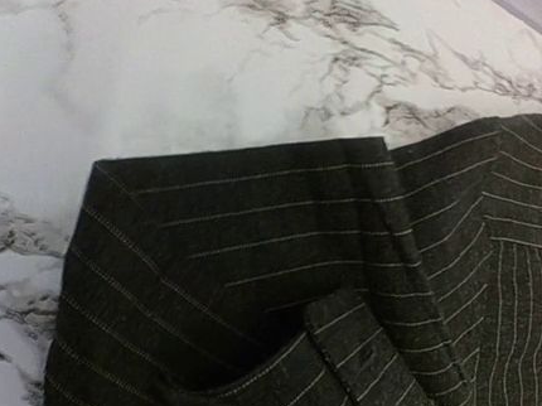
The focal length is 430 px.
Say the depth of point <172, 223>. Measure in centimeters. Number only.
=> 13.7
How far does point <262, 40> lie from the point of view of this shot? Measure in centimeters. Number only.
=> 16.9
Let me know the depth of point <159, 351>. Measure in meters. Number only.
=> 0.123
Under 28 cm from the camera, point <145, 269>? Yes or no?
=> yes
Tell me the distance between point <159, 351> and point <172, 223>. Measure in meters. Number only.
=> 0.041
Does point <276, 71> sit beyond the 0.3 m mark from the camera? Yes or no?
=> no
